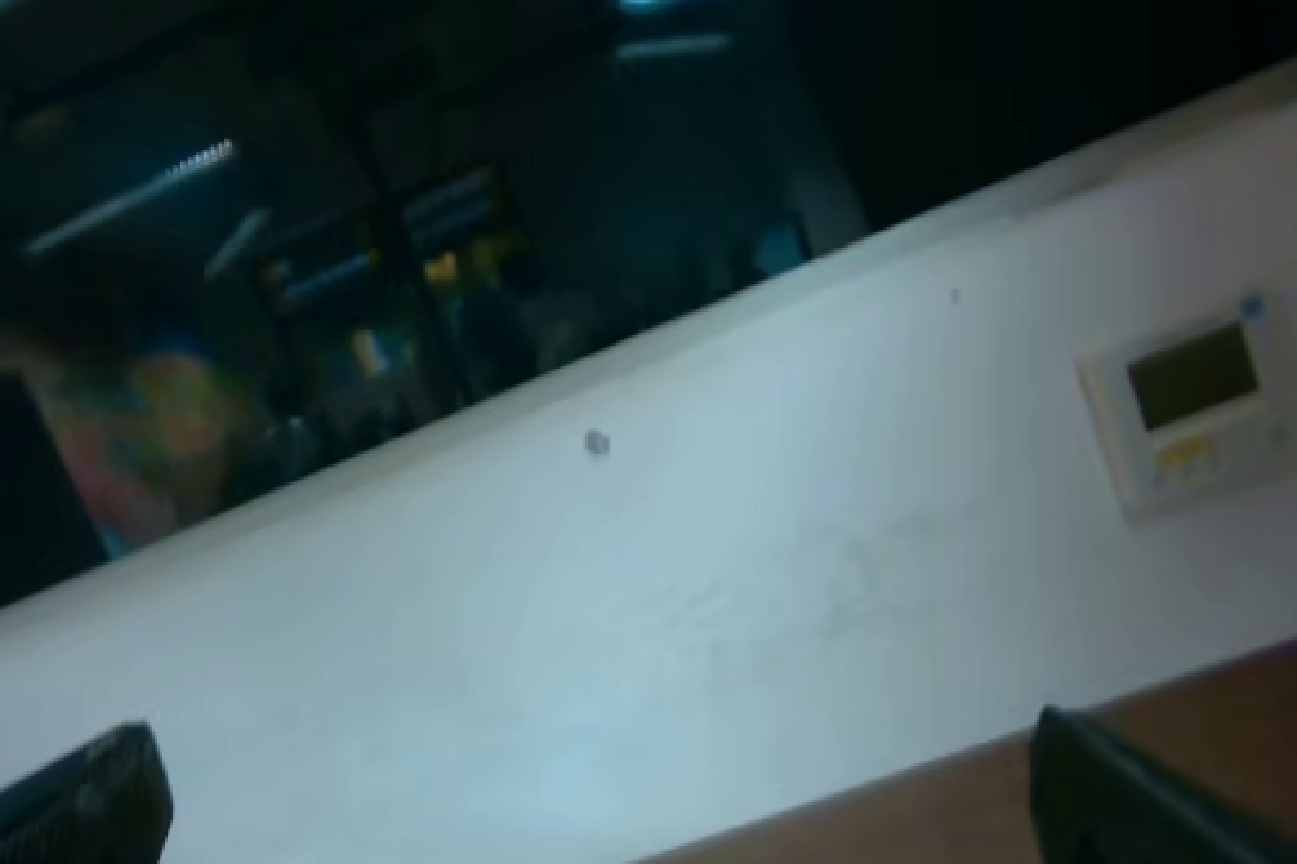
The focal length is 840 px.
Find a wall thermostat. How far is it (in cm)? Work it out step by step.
Position in the image: (1189, 390)
Opposite edges: (1099, 439), (1295, 374)
Span in the image = sqrt((1295 - 1099)**2 + (439 - 374)**2) = 206 px
Actual span ~ 13.7 cm
Distance = focal length * actual span / span in the image = 840 * 13.7 / 206 = 55.9 cm
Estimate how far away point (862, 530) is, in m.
0.625
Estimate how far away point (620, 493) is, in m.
0.634
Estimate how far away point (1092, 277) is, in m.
0.585
